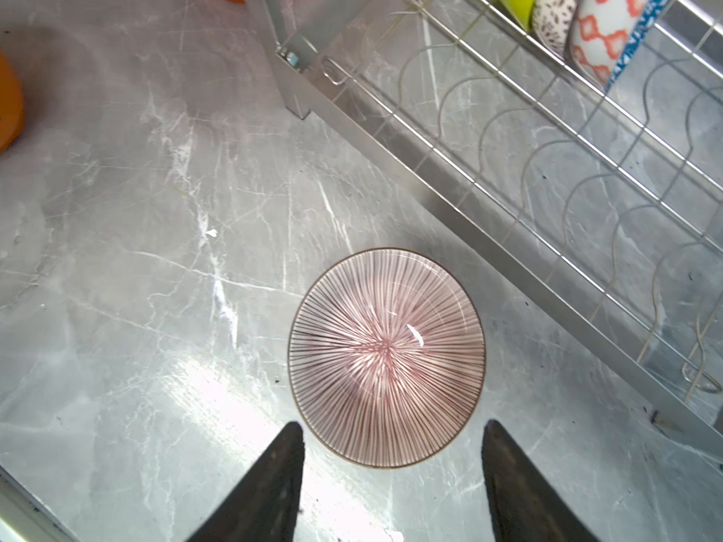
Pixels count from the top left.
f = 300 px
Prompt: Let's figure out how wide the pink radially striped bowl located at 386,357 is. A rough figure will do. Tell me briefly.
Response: That'd be about 12 cm.

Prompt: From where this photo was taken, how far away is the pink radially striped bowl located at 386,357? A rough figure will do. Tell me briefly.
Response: It's 22 cm away.

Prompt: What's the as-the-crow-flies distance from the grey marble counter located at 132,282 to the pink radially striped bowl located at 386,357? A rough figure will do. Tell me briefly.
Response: roughly 20 cm

